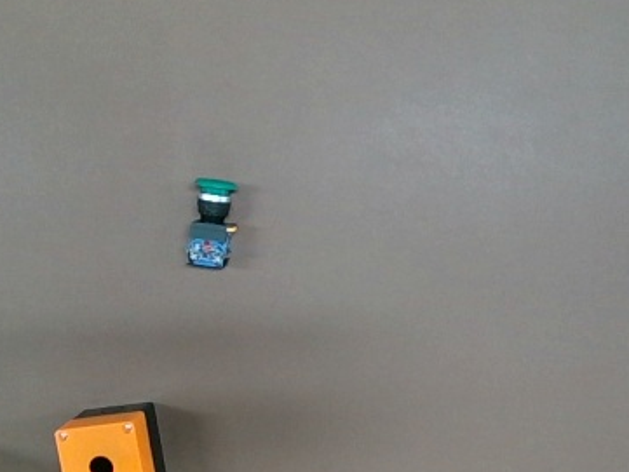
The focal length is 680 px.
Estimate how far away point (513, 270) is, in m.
0.62
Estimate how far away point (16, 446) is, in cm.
65.5
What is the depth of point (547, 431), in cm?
64.3
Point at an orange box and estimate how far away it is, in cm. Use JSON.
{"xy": [112, 458], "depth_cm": 58.9}
